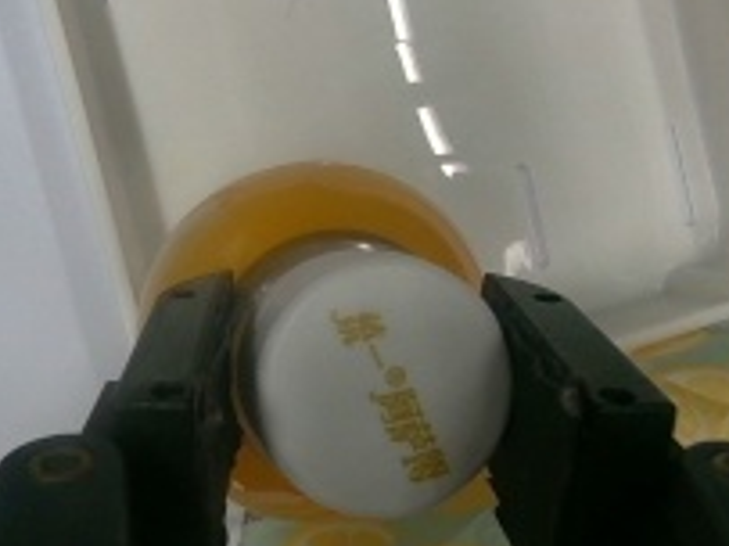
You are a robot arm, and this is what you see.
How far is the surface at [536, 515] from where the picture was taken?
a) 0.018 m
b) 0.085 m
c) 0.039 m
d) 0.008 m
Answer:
b)
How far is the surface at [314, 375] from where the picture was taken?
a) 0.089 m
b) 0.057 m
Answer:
a)
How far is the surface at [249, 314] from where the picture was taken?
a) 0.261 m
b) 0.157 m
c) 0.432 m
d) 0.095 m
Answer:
d)
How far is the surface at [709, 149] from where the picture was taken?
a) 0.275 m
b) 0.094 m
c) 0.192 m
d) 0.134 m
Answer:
a)
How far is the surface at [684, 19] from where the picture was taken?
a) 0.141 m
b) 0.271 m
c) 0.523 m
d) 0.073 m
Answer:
b)
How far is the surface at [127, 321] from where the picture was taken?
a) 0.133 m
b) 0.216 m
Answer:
b)
